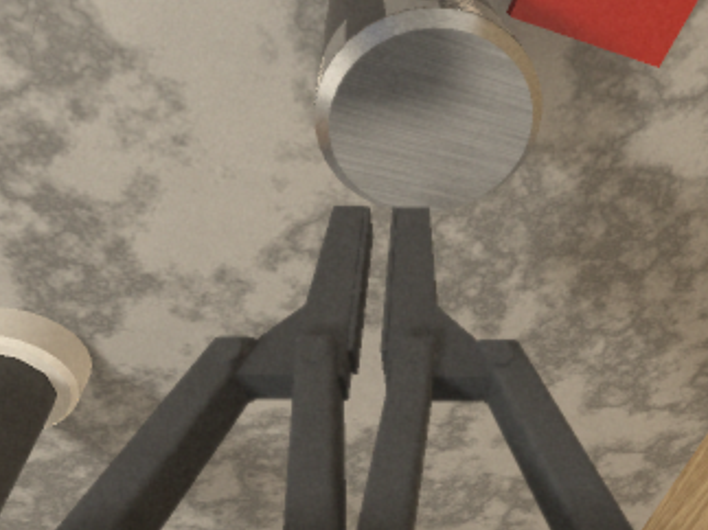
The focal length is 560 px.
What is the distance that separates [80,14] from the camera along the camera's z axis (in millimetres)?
250

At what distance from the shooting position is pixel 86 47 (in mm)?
260

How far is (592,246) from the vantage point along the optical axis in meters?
0.343

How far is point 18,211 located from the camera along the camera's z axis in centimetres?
32.3

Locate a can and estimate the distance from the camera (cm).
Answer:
[419, 82], 14.1 cm

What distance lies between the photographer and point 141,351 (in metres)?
0.398

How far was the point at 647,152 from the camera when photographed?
0.295 metres

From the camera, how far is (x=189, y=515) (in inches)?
20.86
